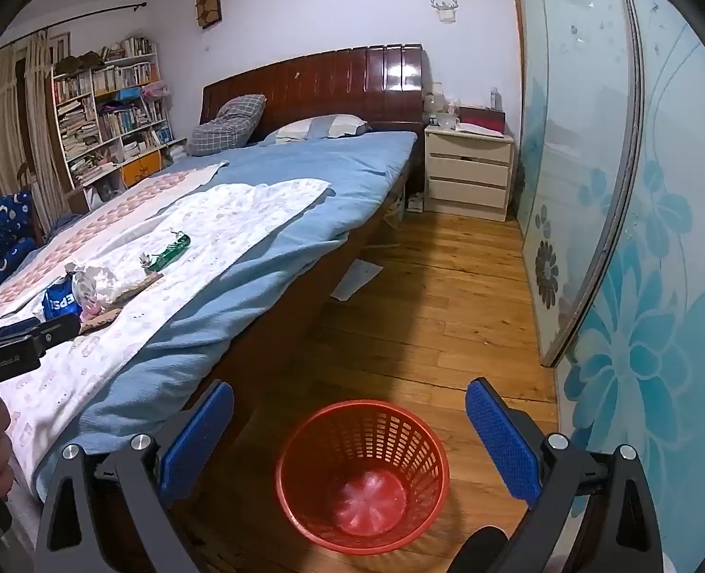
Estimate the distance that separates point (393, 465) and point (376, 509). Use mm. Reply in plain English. Roughly 112 millimetres in a straight line.
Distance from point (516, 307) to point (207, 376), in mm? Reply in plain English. Around 1029 millimetres.
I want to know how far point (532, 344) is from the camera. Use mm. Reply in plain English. Its depth is about 821 millimetres.
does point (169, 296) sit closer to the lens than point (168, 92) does yep
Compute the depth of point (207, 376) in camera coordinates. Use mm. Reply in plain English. Depth: 316 millimetres.
